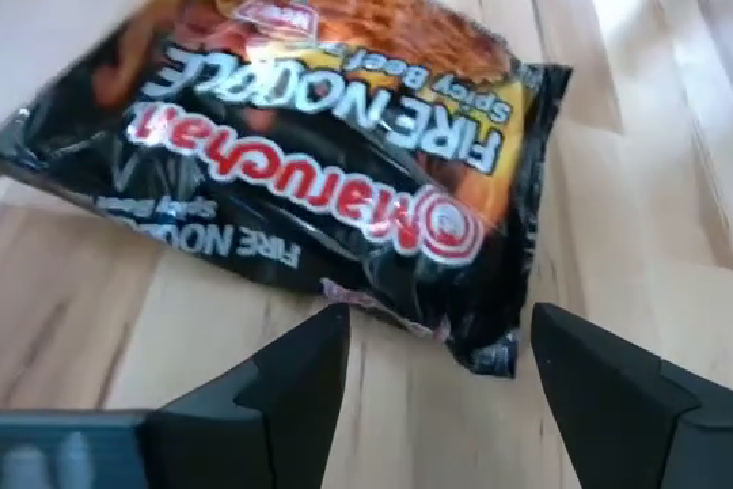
**What move in the plane normal to the approach direction makes the tool tip face the packet at (306, 136) head-on?
(A) right by 38 millimetres, up by 43 millimetres
(B) left by 38 millimetres, down by 43 millimetres
(C) right by 38 millimetres, down by 43 millimetres
(D) left by 38 millimetres, up by 43 millimetres**
(D)

**In this picture, how far from the camera is the packet at (306, 136)?
(A) 63 millimetres
(B) 119 millimetres**
(B)

